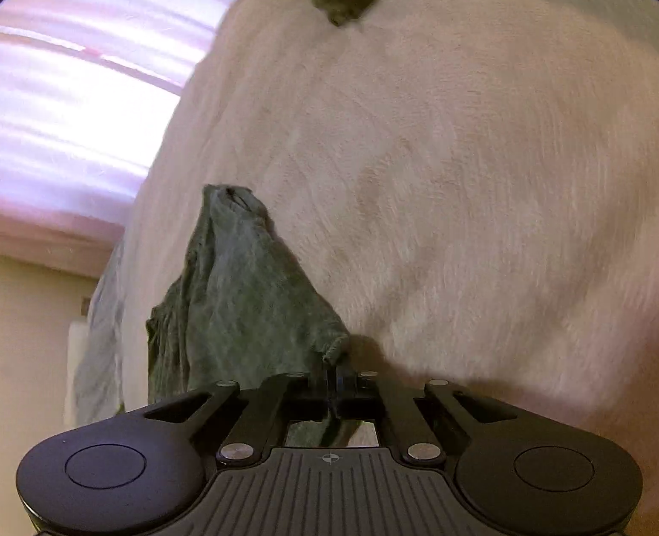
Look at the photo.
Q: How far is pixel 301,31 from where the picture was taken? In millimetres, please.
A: 322 mm
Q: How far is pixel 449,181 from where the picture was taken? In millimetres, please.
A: 145 mm
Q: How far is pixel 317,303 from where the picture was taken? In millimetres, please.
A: 182 mm
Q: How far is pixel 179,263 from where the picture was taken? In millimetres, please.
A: 453 mm
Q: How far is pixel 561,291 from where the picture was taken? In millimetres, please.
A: 97 mm
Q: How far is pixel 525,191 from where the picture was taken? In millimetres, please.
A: 114 mm
